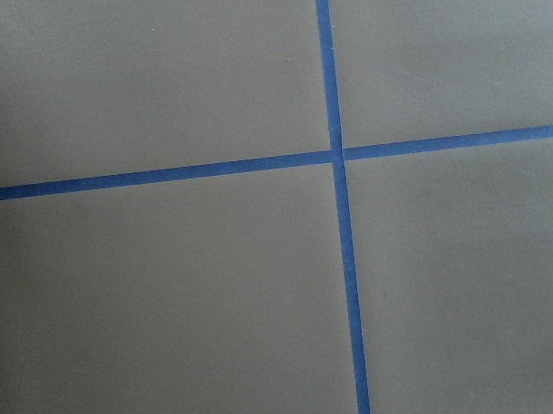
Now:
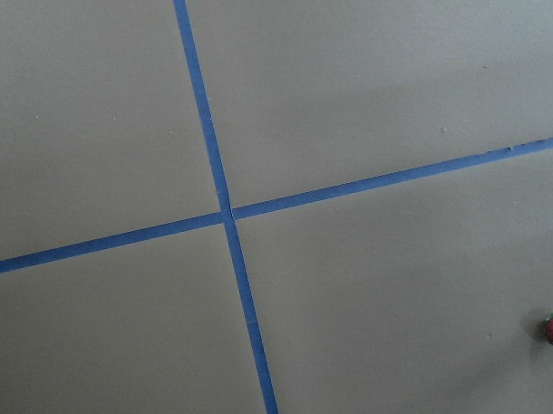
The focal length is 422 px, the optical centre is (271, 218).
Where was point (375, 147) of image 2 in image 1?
[506, 98]
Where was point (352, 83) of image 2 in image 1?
[489, 24]
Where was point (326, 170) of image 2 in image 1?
[449, 118]
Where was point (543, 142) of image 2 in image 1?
out of view
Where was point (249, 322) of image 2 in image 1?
[346, 268]
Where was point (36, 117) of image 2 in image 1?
[152, 29]
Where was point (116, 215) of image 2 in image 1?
[223, 142]
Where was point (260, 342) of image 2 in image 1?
[355, 291]
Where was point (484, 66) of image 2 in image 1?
out of view
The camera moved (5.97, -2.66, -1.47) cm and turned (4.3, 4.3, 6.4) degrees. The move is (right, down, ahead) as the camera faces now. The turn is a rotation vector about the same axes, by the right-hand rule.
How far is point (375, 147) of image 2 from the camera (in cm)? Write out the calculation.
In image 1: (506, 98)
Lens distortion: small
Corrected for the turn = (506, 98) rotated by (-4.3, -4.3, -6.4) degrees = (450, 113)
Parallax in x = 450 − 375 = 75 px
Pixels from centre = 450 − 271 = 179 px
Depth = (focal length × move right − pixels from centre × move ahead) / parallax = (422 × 5.97 − 179 × (-1.47)) / 75 = (2519.34 − (-263.13)) / 75 = 2782.47 / 75 = 37.1 cm
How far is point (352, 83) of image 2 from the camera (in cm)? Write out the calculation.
In image 1: (489, 24)
Lens distortion: small
Corrected for the turn = (489, 24) rotated by (-4.3, -4.3, -6.4) degrees = (425, 47)
Parallax in x = 425 − 352 = 73 px
Pixels from centre = 425 − 271 = 154 px
Depth = (focal length × move right − pixels from centre × move ahead) / parallax = (422 × 5.97 − 154 × (-1.47)) / 73 = (2519.34 − (-226.38)) / 73 = 2745.72 / 73 = 37.6 cm
